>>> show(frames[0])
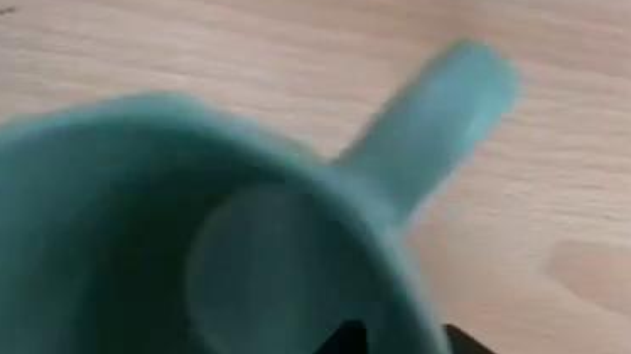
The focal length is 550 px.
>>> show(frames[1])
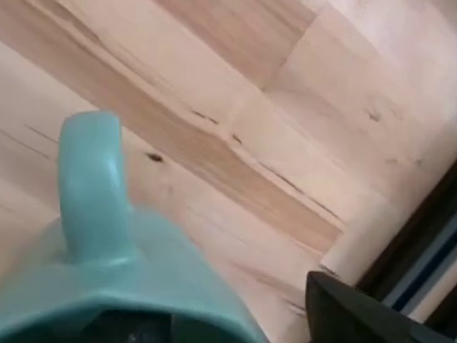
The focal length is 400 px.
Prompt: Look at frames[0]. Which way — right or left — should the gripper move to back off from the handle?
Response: left

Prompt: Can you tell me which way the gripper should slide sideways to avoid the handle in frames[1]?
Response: right

